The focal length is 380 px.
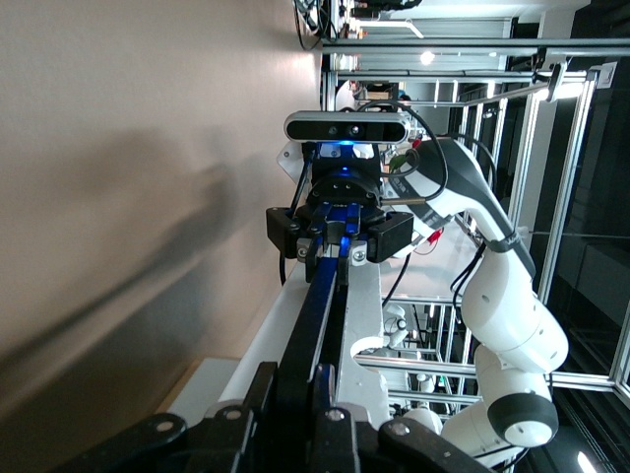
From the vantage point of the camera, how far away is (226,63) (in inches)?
19.24

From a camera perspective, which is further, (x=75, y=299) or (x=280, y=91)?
(x=280, y=91)

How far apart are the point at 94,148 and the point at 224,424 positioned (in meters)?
0.227

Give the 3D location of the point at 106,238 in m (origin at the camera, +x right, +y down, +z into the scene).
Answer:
(-0.154, -0.001, 0.277)

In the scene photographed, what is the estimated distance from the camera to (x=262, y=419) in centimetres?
12.9

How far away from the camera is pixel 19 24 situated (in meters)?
0.200

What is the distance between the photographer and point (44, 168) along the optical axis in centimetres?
21.9

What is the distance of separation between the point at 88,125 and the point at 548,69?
1512 mm

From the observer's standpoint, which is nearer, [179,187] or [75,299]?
[75,299]

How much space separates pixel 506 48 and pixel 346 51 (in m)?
0.519

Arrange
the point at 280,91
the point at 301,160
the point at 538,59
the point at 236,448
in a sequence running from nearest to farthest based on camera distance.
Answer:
the point at 236,448 < the point at 301,160 < the point at 280,91 < the point at 538,59

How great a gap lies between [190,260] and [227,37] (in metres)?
0.292

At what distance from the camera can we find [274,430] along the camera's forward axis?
13.6 centimetres

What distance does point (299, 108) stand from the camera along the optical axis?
102.7 centimetres

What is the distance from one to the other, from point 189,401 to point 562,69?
1.494 m

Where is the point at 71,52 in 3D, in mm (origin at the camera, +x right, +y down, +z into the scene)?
(-153, -117, 235)

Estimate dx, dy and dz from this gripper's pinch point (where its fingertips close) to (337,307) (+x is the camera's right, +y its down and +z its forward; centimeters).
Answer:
(2.2, -2.0, 7.5)

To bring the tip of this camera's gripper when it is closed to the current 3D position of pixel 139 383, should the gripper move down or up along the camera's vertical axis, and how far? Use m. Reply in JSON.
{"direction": "down", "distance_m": 0.062}

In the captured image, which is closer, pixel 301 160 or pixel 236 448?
pixel 236 448

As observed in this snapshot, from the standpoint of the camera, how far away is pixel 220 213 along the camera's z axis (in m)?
0.501

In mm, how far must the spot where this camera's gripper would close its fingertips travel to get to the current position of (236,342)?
451

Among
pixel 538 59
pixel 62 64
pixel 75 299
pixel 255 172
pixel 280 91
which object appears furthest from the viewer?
pixel 538 59

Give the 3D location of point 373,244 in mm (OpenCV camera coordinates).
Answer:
(46, 3, 320)

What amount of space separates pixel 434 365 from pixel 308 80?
1162mm

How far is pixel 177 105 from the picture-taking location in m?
0.369

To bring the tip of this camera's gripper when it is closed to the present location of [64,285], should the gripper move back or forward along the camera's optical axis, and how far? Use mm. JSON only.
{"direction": "forward", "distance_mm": 75}

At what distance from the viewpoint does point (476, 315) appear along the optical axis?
2.035 ft
